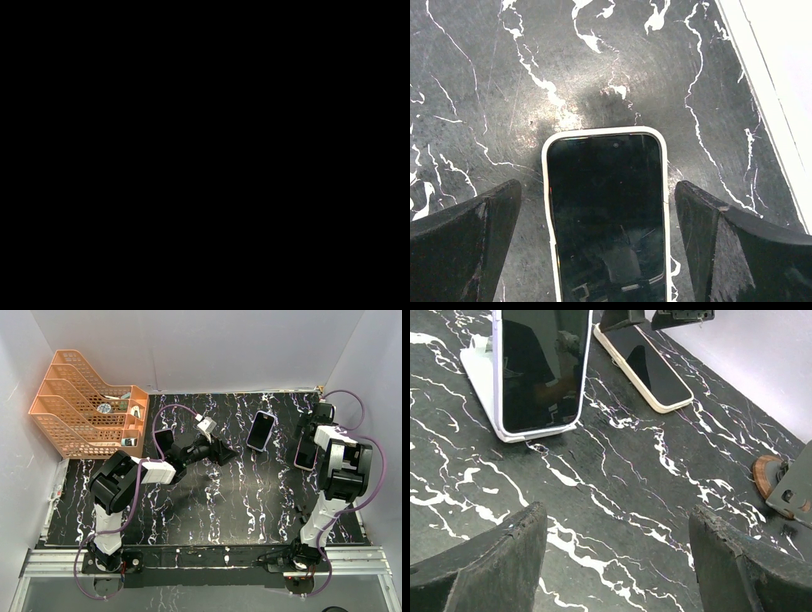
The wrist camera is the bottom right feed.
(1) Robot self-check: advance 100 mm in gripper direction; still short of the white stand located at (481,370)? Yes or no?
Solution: yes
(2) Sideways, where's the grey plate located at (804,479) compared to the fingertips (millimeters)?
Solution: 220 right
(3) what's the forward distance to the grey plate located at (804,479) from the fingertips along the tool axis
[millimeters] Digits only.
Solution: 165
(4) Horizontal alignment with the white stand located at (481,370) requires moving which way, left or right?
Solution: left
